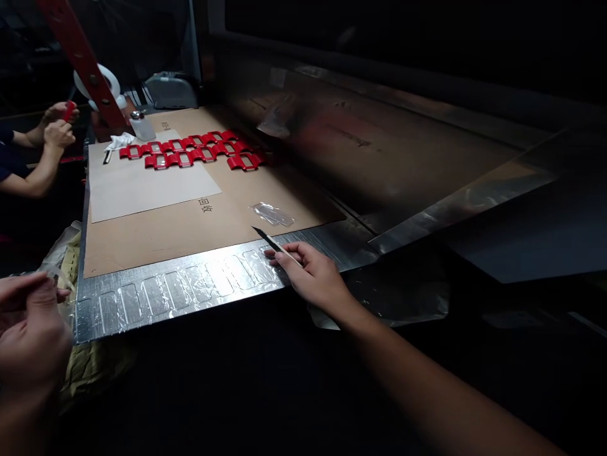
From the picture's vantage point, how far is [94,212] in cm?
31.5

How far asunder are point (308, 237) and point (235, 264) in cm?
16.4

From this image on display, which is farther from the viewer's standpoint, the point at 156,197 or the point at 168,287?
the point at 156,197

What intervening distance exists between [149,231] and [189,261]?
130mm

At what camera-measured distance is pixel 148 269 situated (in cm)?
29.1

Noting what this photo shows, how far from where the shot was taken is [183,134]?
0.583 metres

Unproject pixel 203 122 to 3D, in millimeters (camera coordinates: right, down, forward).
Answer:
(-337, -517, 651)

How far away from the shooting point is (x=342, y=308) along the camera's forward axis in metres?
0.288

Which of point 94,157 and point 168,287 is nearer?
point 168,287

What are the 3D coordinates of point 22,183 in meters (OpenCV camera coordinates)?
(-0.749, -0.168, 0.293)

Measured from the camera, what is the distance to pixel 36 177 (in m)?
0.322

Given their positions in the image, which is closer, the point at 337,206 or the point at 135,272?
the point at 135,272

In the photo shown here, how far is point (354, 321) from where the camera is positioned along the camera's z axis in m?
0.282

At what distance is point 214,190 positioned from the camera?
457mm

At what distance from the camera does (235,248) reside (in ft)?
1.227

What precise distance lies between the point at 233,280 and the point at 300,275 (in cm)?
11.8

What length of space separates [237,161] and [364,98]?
0.983 ft

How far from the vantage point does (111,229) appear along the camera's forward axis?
1.004ft

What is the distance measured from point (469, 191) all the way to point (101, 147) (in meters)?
0.850

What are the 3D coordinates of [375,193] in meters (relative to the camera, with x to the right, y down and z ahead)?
(0.115, -0.081, 0.439)

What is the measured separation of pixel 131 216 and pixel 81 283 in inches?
7.98
